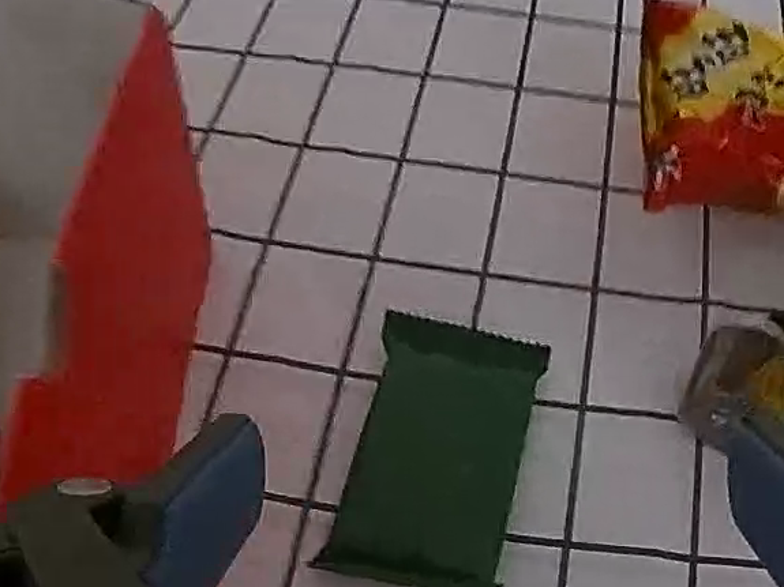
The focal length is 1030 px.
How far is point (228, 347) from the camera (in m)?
0.322
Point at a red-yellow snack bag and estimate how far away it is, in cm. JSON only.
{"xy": [754, 120], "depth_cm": 33.8}
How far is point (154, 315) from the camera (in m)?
0.278
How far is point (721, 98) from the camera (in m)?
0.337
